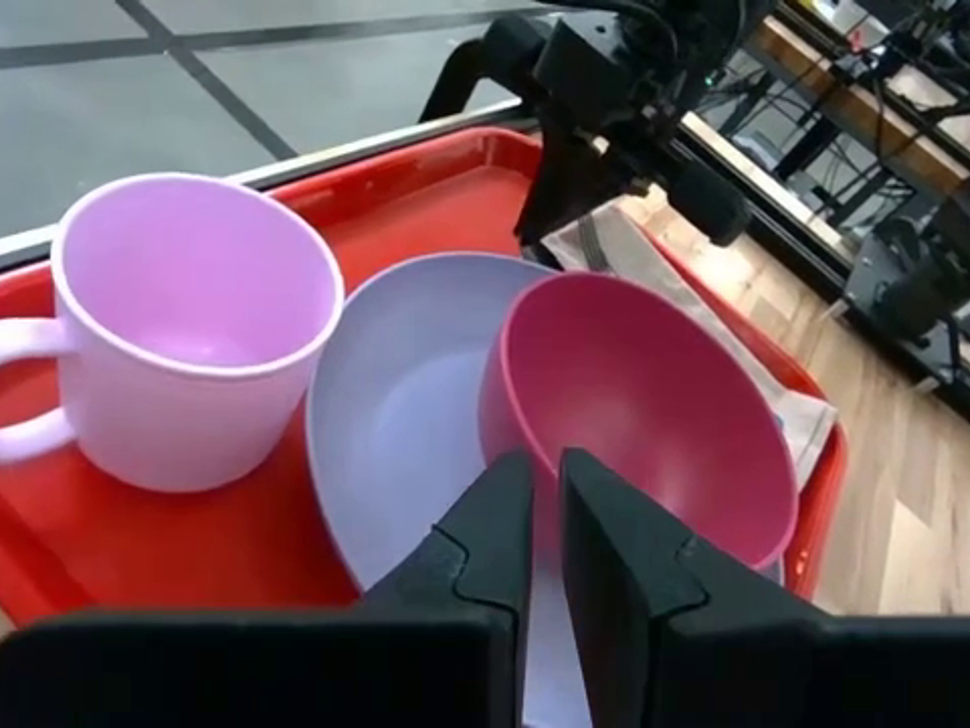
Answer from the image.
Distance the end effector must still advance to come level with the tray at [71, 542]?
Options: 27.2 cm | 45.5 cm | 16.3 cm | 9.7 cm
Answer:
9.7 cm
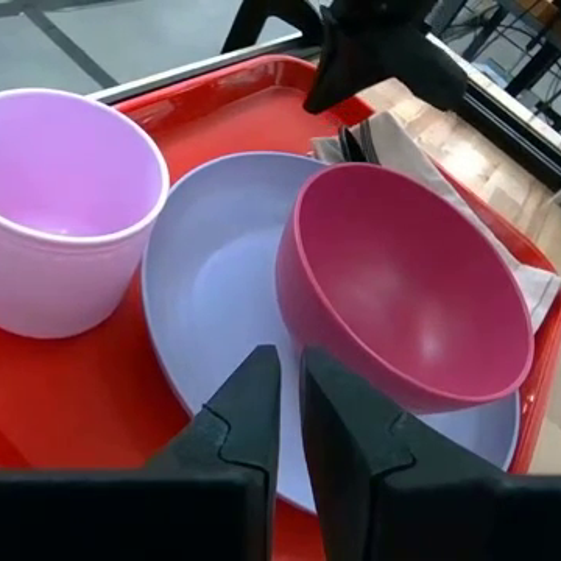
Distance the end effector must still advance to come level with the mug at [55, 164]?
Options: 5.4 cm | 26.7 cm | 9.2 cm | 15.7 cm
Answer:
15.7 cm
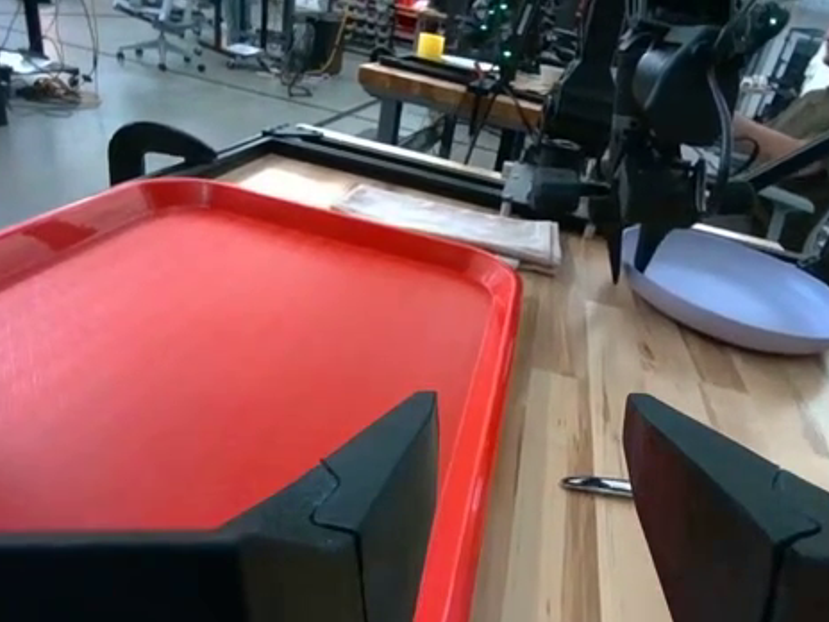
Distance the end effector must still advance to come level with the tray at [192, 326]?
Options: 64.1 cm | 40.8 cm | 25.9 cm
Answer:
25.9 cm
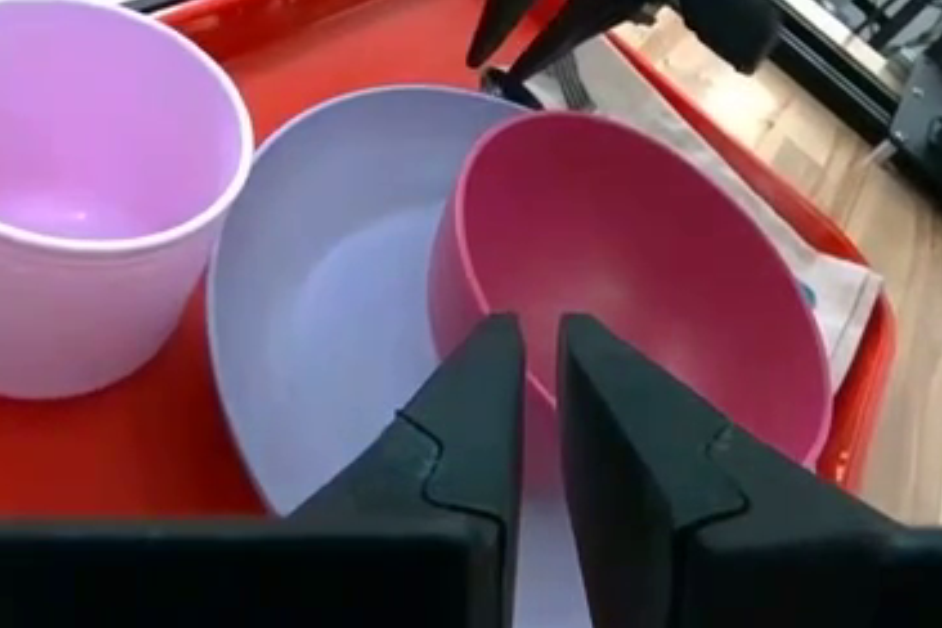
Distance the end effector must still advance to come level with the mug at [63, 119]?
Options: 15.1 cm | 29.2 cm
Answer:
15.1 cm
